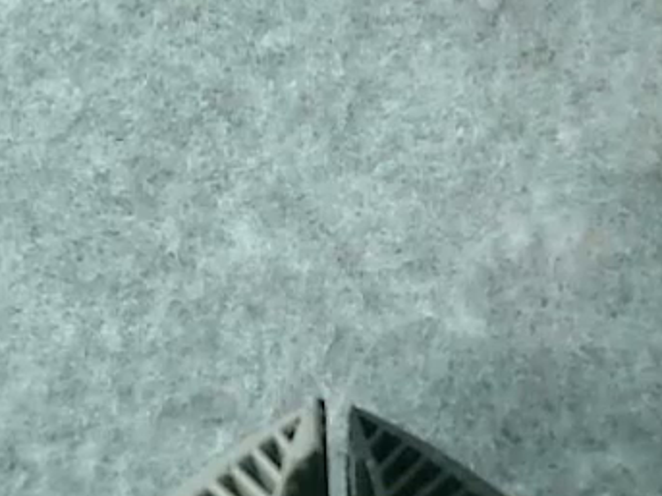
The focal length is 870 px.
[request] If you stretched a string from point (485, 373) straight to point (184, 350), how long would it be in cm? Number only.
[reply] 5.5
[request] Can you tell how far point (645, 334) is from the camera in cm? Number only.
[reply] 14.7
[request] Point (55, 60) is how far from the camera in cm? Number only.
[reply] 19.1
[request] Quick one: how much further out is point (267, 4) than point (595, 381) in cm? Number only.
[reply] 4.0
